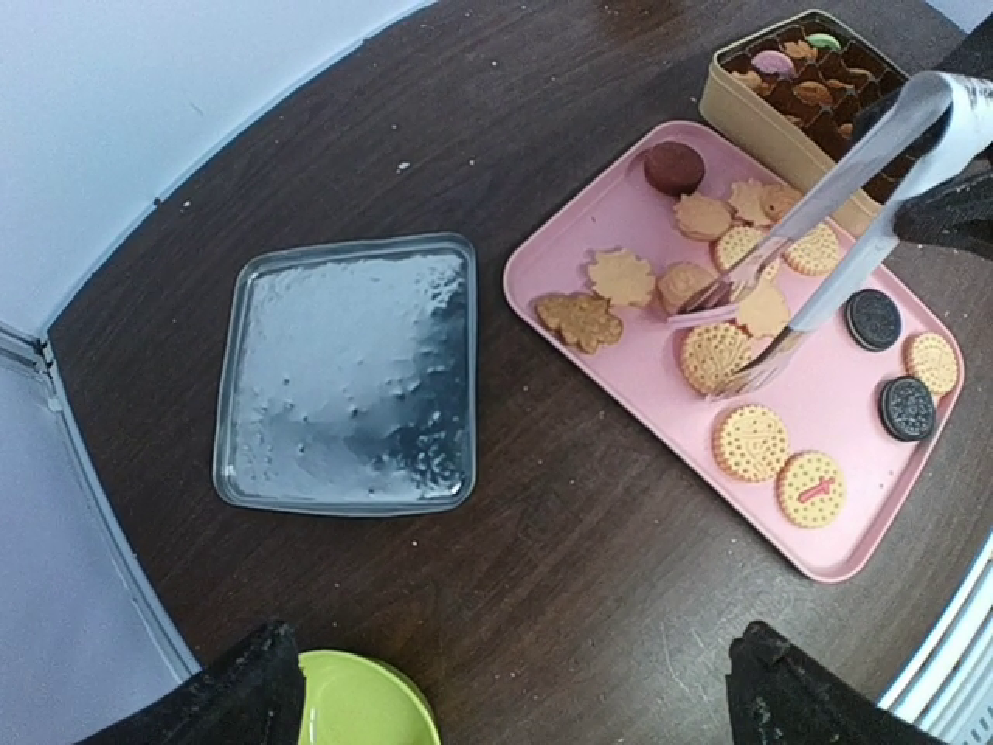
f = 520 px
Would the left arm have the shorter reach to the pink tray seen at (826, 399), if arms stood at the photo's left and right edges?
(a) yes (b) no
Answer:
b
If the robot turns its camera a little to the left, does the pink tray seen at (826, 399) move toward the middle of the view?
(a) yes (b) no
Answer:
b
